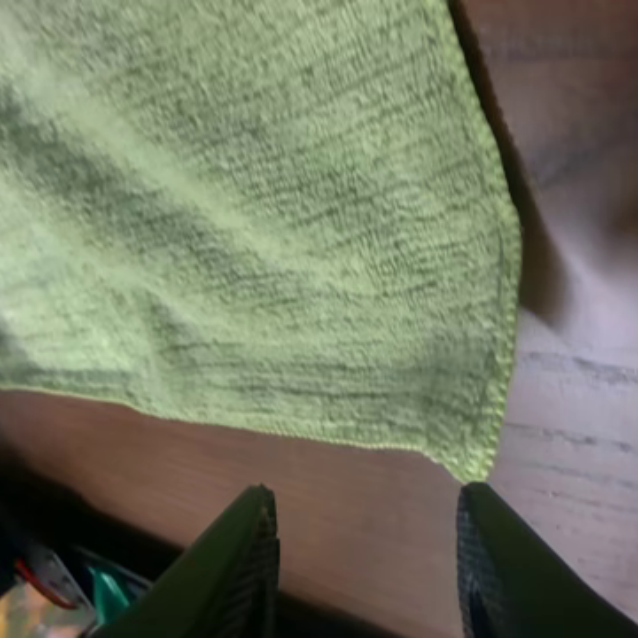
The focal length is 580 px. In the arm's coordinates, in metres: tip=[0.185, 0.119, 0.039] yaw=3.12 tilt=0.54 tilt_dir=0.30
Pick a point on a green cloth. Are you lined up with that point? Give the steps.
Green cloth: pixel (190, 185)
Where the gripper would land: (460, 376)
Gap right in the image ≈ -0.082 m
Gap up in the image ≈ 0.025 m
Image right, in the arm's axes = (cos(yaw), sin(yaw)) = (cos(3.12), sin(3.12)) = (-1.000, 0.022)
Image up, in the arm's axes = (-sin(yaw), cos(yaw)) = (-0.022, -1.000)
Move = gap right · image right + gap up · image up = -0.082 · (-1.000, 0.022) + 0.025 · (-0.022, -1.000) = (0.081, -0.027) m
Target = tip + move = (0.185, 0.119) + (0.081, -0.027) = (0.266, 0.092) m
Length of the move = √(0.081² + (-0.027)²) = 0.085 m
Lined up (within 0.02 m)? 0.085 ≥ 0.02, so no
